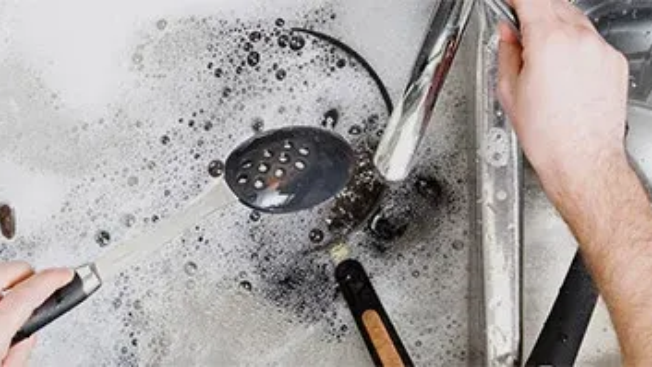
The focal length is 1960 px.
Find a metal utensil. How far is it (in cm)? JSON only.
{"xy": [242, 179], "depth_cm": 160.2}
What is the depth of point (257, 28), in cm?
170.0
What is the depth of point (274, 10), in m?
1.70
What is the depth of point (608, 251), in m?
1.43
